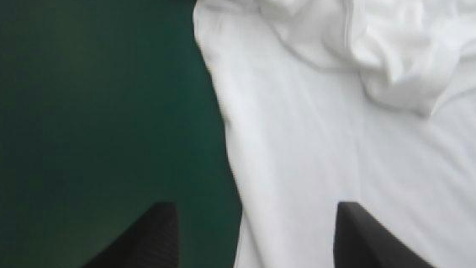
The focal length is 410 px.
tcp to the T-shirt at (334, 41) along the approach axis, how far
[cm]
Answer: 25.8 centimetres
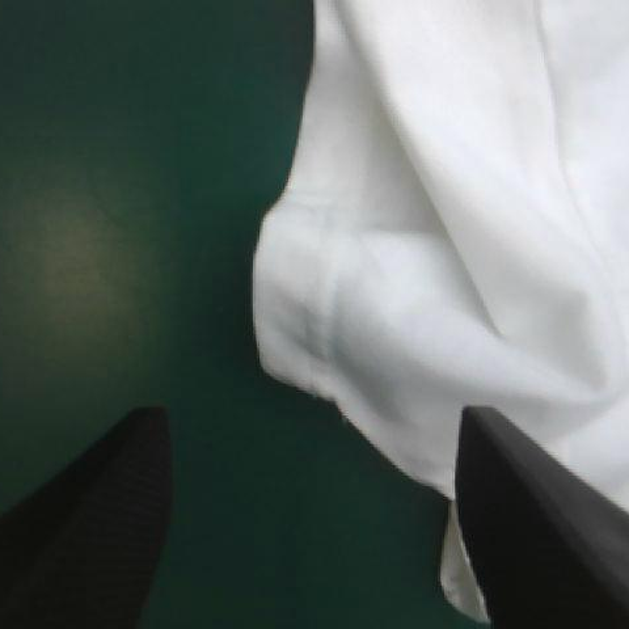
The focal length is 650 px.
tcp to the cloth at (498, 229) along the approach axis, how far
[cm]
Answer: 6.4 centimetres
